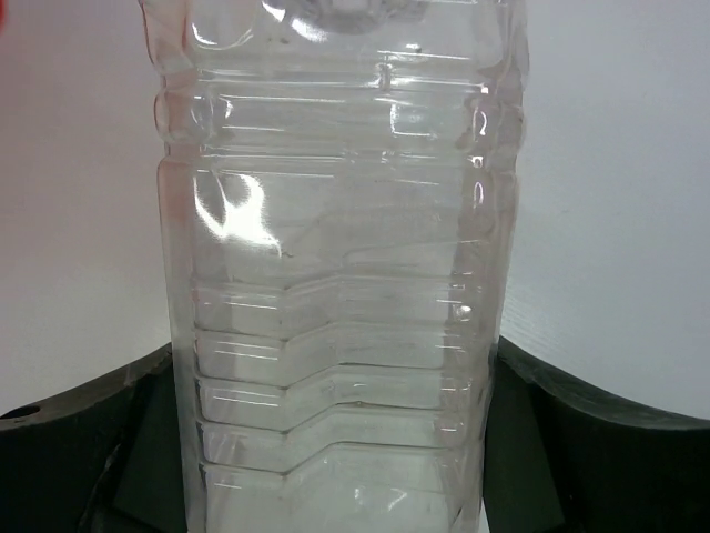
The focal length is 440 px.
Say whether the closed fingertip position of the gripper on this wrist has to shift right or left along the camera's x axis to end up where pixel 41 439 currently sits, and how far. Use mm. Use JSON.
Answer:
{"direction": "left", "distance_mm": 38}

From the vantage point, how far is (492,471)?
106 mm

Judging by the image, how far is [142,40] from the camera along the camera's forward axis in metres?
0.30

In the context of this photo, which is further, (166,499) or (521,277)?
(521,277)

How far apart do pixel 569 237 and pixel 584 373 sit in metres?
0.09

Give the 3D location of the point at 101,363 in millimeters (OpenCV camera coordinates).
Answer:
(-180, 66, 306)

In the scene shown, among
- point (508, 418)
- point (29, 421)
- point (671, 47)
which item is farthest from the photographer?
point (671, 47)

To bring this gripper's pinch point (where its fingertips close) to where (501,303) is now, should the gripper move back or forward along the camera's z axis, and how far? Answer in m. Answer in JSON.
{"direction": "forward", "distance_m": 0.143}

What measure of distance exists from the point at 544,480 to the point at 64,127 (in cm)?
35.6

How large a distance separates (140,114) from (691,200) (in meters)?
0.38

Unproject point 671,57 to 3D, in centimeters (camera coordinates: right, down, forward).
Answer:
(20.8, -14.1, 28.7)

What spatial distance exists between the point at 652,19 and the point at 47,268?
44.7cm

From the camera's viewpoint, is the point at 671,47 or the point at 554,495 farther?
the point at 671,47

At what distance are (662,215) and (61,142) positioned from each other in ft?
1.36

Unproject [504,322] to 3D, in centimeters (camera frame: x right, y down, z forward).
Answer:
(9.9, 3.5, 29.4)

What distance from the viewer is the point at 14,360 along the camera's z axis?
12.15 inches

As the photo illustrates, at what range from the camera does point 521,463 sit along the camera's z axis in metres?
0.09

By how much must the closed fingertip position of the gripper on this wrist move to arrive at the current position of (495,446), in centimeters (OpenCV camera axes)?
(3.8, 2.3, -4.6)

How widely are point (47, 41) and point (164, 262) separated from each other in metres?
0.18

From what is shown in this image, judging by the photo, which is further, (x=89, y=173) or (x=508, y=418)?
(x=89, y=173)

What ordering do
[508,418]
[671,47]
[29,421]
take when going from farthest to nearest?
[671,47], [508,418], [29,421]

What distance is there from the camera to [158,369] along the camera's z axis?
0.323 ft

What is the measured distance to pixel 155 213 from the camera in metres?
0.30

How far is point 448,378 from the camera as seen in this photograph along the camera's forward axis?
312 millimetres

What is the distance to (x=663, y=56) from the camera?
287mm

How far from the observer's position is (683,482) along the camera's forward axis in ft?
0.15

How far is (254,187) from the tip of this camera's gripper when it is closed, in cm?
19.4
